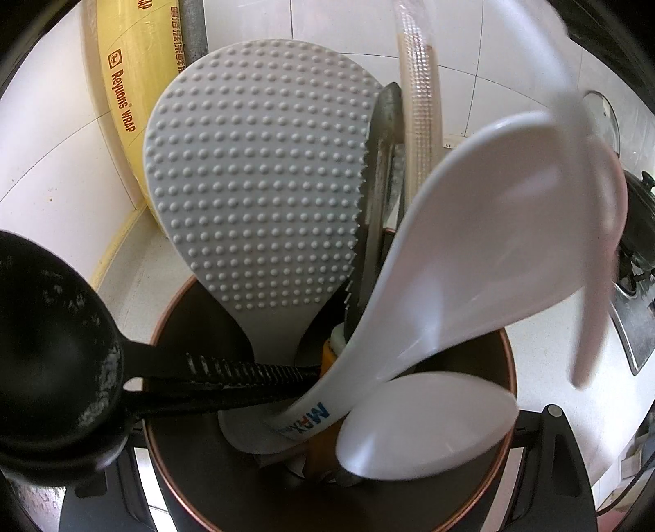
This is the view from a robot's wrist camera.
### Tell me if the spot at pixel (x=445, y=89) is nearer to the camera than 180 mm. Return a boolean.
False

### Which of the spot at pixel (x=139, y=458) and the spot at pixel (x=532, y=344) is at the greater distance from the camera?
The spot at pixel (x=532, y=344)

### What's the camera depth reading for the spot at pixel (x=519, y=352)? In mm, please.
229 mm

